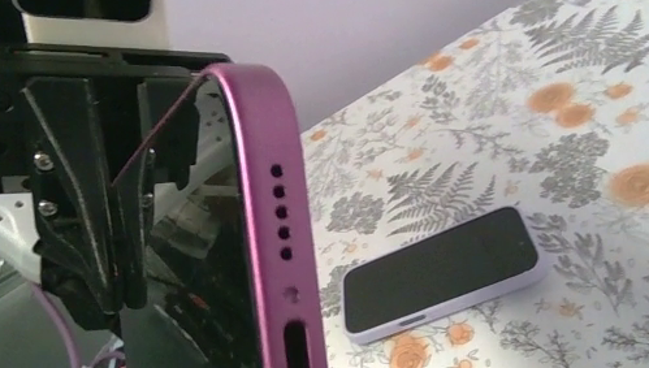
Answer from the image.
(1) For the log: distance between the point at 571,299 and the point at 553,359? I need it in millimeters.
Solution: 44 mm
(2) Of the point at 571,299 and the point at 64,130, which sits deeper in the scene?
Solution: the point at 571,299
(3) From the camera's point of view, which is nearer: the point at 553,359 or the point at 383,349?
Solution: the point at 553,359
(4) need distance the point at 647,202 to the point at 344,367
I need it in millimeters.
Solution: 237 mm
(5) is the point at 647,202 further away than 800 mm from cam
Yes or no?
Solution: no
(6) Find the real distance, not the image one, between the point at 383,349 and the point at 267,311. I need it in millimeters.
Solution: 354 mm
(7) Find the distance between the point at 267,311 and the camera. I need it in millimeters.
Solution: 60 mm
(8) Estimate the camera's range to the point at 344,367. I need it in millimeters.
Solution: 401 mm
